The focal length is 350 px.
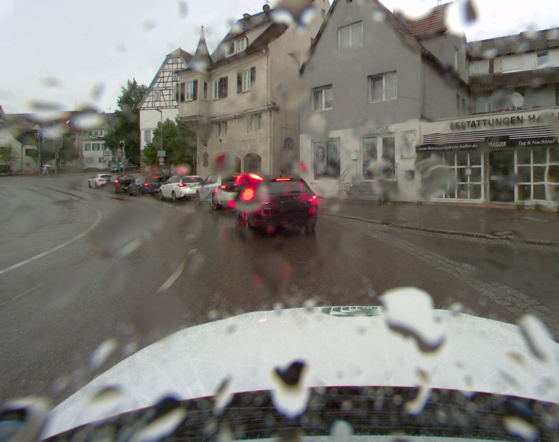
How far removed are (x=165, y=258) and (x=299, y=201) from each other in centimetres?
306

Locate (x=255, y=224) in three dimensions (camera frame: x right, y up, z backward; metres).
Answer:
(-0.49, -0.04, -8.45)

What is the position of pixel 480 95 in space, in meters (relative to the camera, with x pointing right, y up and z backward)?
(13.48, 8.22, -20.57)

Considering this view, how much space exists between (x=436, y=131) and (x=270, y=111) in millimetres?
11240

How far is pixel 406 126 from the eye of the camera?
14.9m

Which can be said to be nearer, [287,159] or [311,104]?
[311,104]

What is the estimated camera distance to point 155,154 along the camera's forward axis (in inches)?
1607

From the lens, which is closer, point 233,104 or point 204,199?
point 204,199

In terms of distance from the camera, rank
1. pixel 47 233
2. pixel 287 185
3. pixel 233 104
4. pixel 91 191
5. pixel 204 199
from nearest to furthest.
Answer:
pixel 287 185 < pixel 47 233 < pixel 204 199 < pixel 233 104 < pixel 91 191

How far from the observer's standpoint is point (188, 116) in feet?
89.2

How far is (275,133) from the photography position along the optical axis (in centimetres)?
2207

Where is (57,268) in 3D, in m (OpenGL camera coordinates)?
(-3.74, -0.74, -7.05)

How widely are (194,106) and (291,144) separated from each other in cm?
898

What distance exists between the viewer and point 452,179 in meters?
14.0

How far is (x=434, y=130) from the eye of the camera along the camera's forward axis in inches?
553

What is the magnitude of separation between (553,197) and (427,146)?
5.28 meters

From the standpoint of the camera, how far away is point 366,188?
626 inches

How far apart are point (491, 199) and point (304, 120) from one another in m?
10.9

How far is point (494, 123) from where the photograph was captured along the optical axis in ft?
39.6

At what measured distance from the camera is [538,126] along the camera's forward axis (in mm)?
11089

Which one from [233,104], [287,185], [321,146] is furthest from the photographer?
[233,104]

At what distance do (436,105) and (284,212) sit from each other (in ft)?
39.0

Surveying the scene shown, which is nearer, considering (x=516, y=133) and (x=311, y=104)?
(x=516, y=133)
